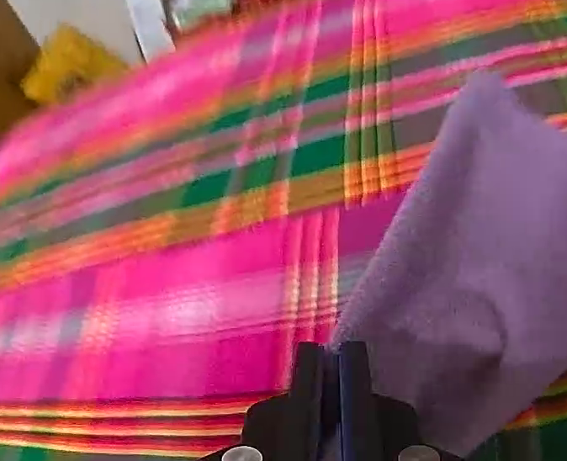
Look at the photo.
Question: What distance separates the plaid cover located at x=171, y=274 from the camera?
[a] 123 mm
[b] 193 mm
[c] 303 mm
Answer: [c]

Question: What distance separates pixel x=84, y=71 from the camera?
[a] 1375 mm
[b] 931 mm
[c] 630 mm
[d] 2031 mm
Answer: [a]

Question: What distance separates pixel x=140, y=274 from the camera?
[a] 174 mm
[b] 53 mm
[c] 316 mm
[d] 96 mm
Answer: [c]

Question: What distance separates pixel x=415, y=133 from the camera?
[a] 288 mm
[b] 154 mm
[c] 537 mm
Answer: [a]

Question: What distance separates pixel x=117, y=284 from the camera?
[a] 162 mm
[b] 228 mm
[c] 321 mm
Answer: [c]

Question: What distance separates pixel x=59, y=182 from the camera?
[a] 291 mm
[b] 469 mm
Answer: [b]

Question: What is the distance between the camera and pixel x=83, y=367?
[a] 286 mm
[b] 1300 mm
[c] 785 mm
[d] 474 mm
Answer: [a]

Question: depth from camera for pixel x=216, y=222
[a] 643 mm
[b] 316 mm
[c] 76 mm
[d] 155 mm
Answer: [b]

